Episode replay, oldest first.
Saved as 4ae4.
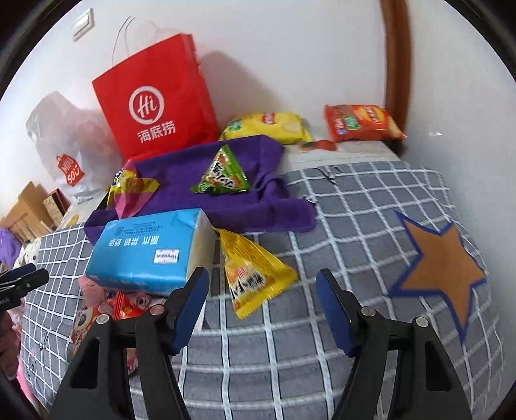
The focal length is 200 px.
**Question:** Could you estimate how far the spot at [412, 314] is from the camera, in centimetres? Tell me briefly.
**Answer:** Estimated at 14 cm.

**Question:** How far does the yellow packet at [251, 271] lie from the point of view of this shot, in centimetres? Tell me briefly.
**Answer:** Roughly 17 cm from the viewpoint.

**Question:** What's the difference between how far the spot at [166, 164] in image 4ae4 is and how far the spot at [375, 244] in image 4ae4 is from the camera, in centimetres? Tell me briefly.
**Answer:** 18 cm farther.

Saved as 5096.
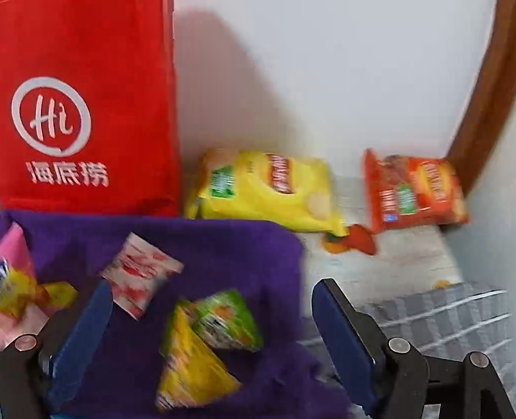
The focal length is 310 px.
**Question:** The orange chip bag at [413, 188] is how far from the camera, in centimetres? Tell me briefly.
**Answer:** Looks like 41 cm.

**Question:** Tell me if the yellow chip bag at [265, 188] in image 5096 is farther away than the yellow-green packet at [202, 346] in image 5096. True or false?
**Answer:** True

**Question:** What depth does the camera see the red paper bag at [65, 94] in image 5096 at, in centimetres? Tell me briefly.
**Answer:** 20 cm from the camera.

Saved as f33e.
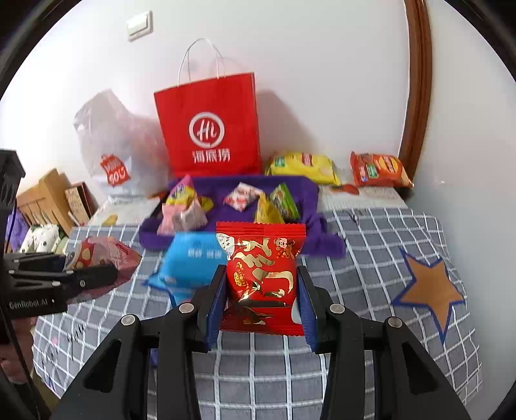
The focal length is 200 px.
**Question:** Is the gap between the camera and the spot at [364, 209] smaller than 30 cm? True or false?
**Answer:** False

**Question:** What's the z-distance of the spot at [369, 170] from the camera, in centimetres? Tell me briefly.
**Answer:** Approximately 47 cm.

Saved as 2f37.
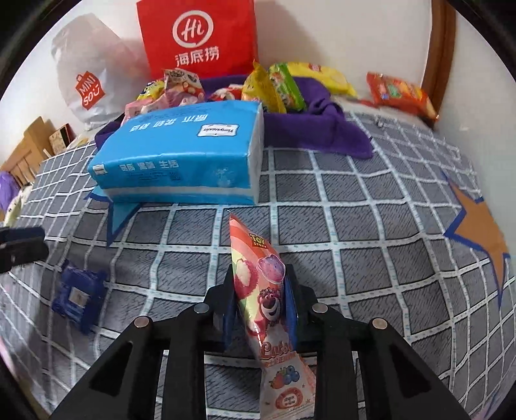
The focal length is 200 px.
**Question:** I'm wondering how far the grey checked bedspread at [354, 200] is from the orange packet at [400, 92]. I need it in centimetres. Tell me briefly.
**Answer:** approx 39 cm

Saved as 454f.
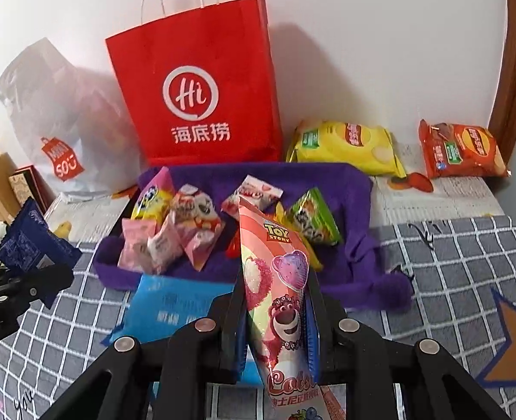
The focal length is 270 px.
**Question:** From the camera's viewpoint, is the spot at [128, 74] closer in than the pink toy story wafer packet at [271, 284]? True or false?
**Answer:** False

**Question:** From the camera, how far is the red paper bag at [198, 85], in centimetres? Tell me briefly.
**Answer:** Close to 33 cm.

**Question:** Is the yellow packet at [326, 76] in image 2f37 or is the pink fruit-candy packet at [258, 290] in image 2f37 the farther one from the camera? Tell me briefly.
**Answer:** The more distant is the yellow packet.

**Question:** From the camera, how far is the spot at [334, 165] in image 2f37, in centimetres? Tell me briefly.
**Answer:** Its depth is about 19 cm.

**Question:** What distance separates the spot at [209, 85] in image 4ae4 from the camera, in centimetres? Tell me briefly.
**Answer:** Around 38 cm.

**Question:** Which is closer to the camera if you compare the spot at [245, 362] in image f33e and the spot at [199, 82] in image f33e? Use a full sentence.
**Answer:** The nearer one is the spot at [245, 362] in image f33e.

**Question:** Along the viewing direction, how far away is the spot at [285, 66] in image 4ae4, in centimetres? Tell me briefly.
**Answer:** Approximately 36 cm.

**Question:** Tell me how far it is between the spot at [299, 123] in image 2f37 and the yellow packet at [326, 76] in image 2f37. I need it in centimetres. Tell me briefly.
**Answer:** About 25 cm, straight-line.

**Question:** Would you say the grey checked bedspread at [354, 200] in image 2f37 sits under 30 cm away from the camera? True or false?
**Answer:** True

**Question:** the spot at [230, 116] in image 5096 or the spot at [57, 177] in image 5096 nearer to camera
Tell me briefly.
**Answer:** Going with the spot at [57, 177] in image 5096.

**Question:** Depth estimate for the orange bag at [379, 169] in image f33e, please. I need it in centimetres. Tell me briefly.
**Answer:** Around 47 cm.

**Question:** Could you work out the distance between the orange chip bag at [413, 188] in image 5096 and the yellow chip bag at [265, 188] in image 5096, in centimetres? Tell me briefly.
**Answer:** Around 22 cm.

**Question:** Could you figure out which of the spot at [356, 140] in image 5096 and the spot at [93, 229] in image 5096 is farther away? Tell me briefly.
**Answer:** The spot at [356, 140] in image 5096 is deeper.

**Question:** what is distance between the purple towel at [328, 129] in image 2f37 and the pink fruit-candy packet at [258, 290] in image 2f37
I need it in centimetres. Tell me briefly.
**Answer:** It comes to 17 cm.

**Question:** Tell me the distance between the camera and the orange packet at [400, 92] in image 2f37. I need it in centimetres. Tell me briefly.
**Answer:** Its depth is about 30 cm.

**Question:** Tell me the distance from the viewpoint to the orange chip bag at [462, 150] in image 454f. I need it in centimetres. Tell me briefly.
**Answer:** Estimated at 36 cm.

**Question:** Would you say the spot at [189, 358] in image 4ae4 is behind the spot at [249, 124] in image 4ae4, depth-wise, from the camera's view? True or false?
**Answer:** False

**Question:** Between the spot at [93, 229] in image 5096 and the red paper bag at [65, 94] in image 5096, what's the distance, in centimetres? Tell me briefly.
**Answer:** 16 cm or so.

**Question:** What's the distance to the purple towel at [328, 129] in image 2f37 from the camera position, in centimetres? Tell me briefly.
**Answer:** 18 cm from the camera.

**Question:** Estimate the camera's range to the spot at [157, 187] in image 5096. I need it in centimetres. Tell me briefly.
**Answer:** Maybe 29 cm.

